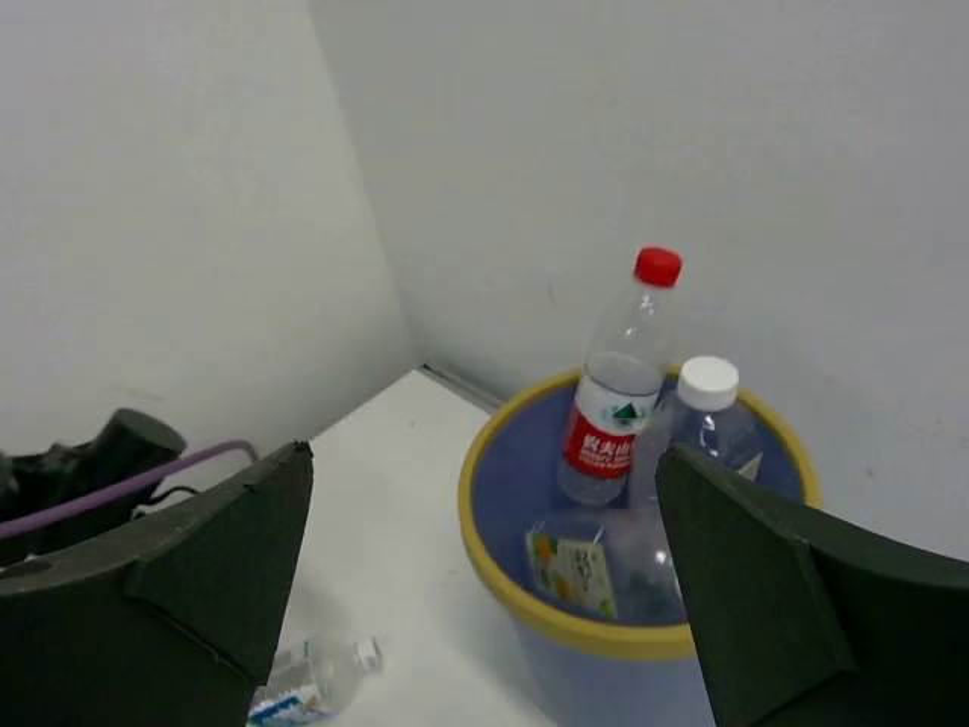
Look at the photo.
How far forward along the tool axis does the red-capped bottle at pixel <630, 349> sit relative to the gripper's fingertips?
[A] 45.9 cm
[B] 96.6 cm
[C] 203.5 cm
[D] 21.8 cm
D
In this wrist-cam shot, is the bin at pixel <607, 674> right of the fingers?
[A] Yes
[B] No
A
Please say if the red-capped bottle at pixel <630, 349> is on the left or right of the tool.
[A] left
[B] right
B
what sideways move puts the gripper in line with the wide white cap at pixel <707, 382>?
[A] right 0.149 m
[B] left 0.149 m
A
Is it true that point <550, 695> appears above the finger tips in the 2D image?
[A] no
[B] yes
A
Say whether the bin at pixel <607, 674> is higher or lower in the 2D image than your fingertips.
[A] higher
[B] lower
B
